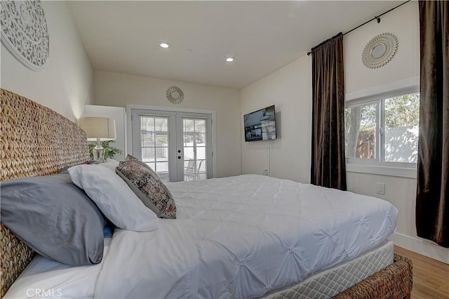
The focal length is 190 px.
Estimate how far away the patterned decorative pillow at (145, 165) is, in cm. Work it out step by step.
Edge pixels: (126, 157), (159, 177)
True size ≈ 33.1 cm
Size in the image = √((159 - 126)² + (177 - 157)²) = 39 px
Depth = focal length × true size / size in the image = 190 × 33.1 / 39 = 161.3 cm
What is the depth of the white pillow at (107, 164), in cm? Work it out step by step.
Edge pixels: (98, 163), (115, 172)
True size ≈ 14.7 cm
Size in the image = √((115 - 98)² + (172 - 163)²) = 19 px
Depth = focal length × true size / size in the image = 190 × 14.7 / 19 = 147.0 cm
